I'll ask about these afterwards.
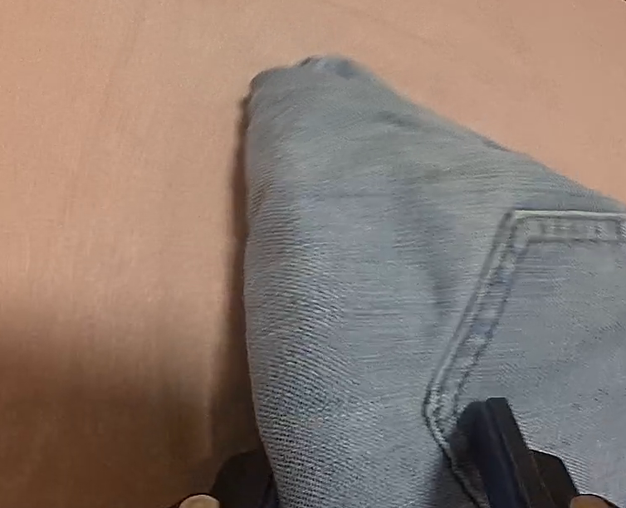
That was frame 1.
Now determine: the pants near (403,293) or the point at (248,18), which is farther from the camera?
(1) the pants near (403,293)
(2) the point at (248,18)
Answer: 2
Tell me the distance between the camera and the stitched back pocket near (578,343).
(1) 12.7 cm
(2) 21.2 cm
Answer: 1
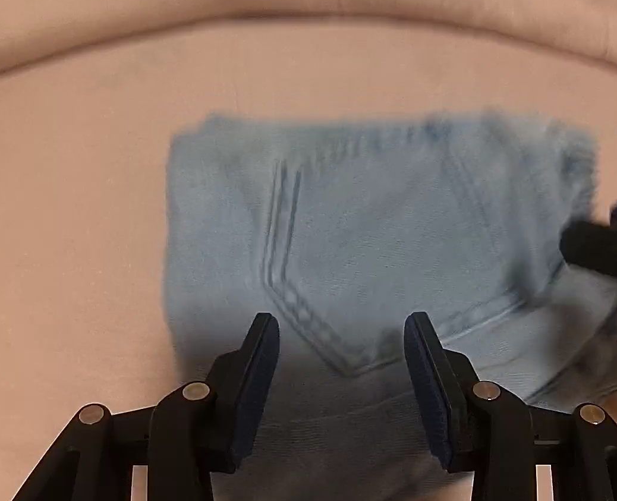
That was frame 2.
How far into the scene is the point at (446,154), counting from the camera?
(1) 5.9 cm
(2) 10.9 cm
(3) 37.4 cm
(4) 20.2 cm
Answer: 4
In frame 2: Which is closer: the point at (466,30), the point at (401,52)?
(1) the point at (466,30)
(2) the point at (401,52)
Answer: 2
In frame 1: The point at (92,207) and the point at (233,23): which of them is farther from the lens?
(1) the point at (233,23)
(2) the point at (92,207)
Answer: 1
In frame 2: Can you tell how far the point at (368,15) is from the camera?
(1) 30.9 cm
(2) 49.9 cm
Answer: 1
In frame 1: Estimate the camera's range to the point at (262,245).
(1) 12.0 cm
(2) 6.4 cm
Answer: 1
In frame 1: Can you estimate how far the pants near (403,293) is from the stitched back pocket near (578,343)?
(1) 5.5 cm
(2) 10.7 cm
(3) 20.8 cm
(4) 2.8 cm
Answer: 1
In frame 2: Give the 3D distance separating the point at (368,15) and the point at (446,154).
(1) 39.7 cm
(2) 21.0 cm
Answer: 2
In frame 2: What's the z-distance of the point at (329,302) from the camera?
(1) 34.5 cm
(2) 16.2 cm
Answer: 2
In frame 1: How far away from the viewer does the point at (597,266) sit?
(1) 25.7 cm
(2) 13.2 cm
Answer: 2
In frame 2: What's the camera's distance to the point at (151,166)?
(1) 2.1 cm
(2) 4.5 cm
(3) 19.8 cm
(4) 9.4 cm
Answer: 3
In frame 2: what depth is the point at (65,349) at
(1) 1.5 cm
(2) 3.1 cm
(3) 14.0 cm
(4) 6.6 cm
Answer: 3
